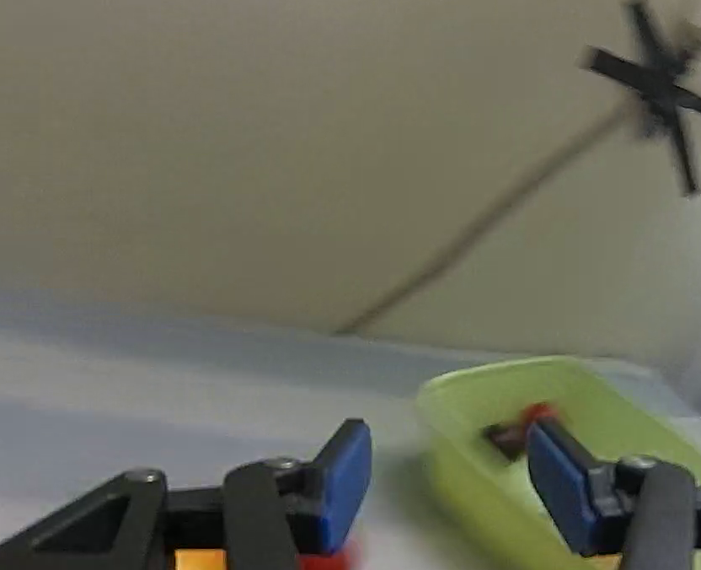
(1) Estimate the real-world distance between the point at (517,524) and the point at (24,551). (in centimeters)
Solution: ~22.8 cm
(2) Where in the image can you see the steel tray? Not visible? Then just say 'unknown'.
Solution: unknown
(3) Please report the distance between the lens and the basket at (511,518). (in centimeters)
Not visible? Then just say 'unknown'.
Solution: ~25.7 cm
